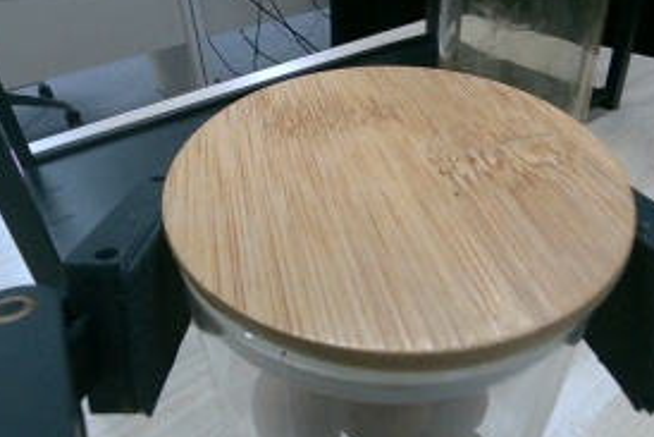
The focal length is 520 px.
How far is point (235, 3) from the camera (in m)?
1.71
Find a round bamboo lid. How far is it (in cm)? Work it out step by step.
Position in the image: (399, 213)
Opposite edges: (165, 218), (633, 218)
Size in the image = 633 - 165 = 468 px
Real size ≈ 5.3 cm
Distance = focal length × real size / size in the image = 520 × 5.3 / 468 = 5.9 cm
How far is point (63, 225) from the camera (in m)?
0.30
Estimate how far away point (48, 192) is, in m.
0.33
